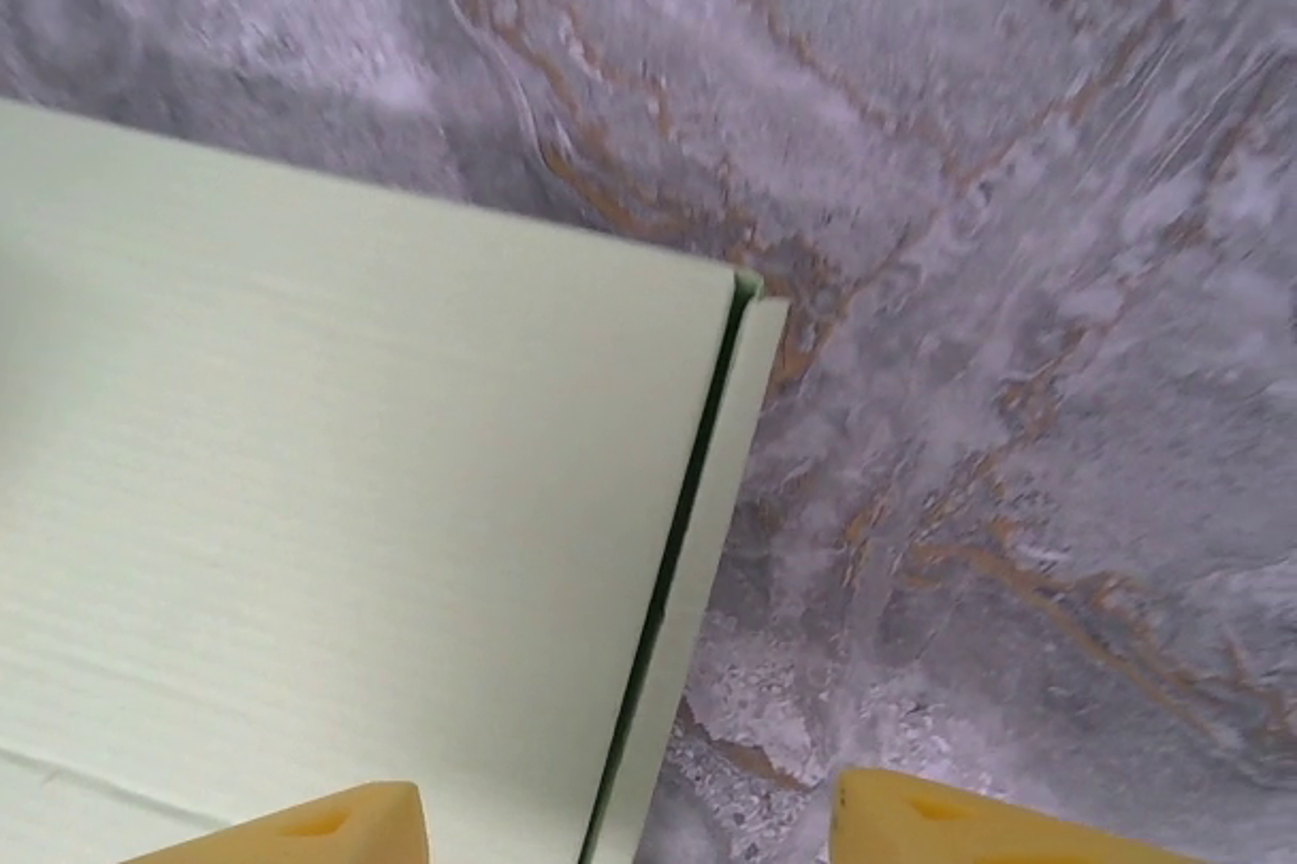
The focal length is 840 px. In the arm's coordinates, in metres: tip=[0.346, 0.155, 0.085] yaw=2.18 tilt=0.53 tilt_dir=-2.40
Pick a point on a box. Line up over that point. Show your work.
Box: pixel (338, 481)
Spot straight below the gripper: (641, 756)
Gap right in the image ≈ -0.045 m
Gap up in the image ≈ 0.041 m
Image right, in the arm's axes = (cos(yaw), sin(yaw)) = (cos(2.18), sin(2.18)) = (-0.572, 0.820)
Image up, in the arm's axes = (-sin(yaw), cos(yaw)) = (-0.820, -0.572)
Move = gap right * image right + gap up * image up = -0.045 * (-0.572, 0.820) + 0.041 * (-0.820, -0.572) = (-0.008, -0.060) m
Target = tip + move = (0.346, 0.155) + (-0.008, -0.060) = (0.338, 0.095) m
Length of the move = sqrt((-0.008)^2 + (-0.060)^2) = 0.061 m
Lined up before moving (within 0.02 m)? 0.061 >= 0.02, so no
